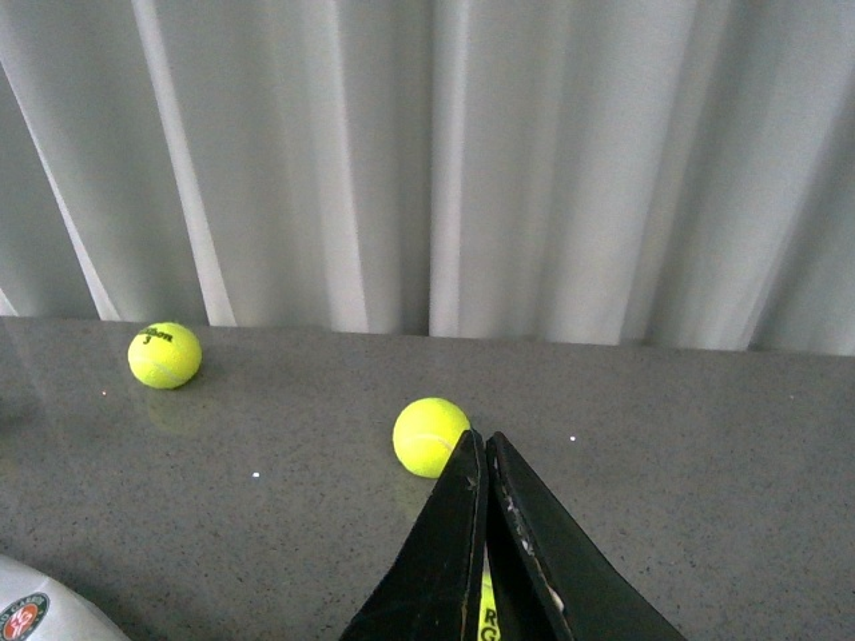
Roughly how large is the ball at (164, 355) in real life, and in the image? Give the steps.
Physical size ≈ 6.6 cm
Edge pixels: (164, 323), (164, 387)
Size in the image = 387 − 323 = 64 px
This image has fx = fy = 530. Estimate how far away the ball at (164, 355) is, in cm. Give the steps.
Distance from the camera = focal length × physical size ÷ size in the image = 530 × 6.6 ÷ 64 = 54.7 cm
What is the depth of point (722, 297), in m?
0.609
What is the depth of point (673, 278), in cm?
63.5
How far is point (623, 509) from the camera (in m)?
0.437
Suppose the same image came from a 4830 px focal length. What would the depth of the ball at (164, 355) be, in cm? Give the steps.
Distance from the camera = focal length × physical size ÷ size in the image = 4830 × 6.6 ÷ 64 = 498.1 cm
